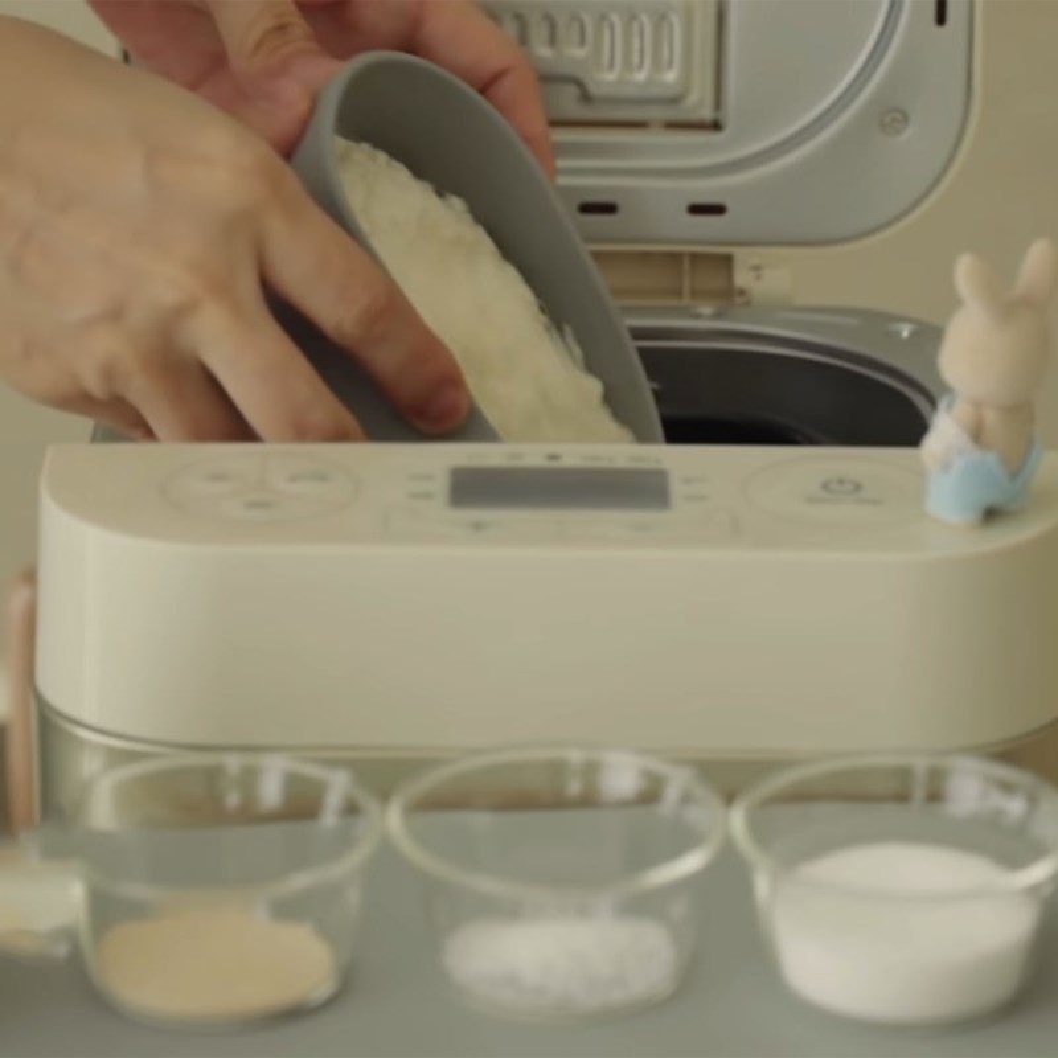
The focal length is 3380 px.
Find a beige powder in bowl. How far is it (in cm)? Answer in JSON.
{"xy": [212, 966], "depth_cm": 74.1}
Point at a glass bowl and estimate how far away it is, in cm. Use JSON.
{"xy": [560, 874], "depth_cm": 77.5}
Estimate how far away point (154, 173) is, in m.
0.95
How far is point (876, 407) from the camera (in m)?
1.16
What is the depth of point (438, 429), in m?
0.95
